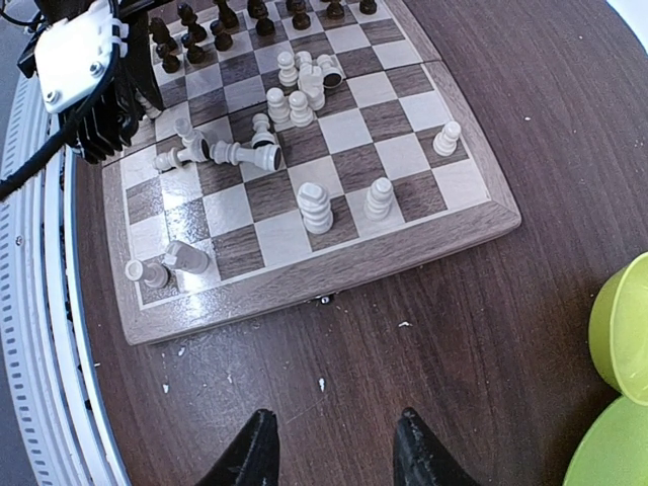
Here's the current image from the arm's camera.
Input: Estimate the distance from the camera to the spot at pixel (59,139). Use inches. A rough figure will do.
Output: 4 inches or so.
Input: Can you tell how far the spot at pixel (478,91) is from the camera? Use inches. A rough figure will do.
Output: 10 inches, roughly.
Input: Of the two, the spot at pixel (54,231) and the spot at pixel (380,385), which is closest to the camera?
Output: It looks like the spot at pixel (380,385) is nearer.
Input: In this picture, how far from the camera is the spot at pixel (504,122)? Use inches. A rough figure will do.
Output: The spot at pixel (504,122) sits about 10 inches away.
Input: what depth is the spot at pixel (366,328) at
Use inches. A rough figure will do.
Output: Approximately 9 inches.
Input: I want to know how far the spot at pixel (340,177) is from the camera. Use inches. A rough figure will do.
Output: The depth is 9 inches.
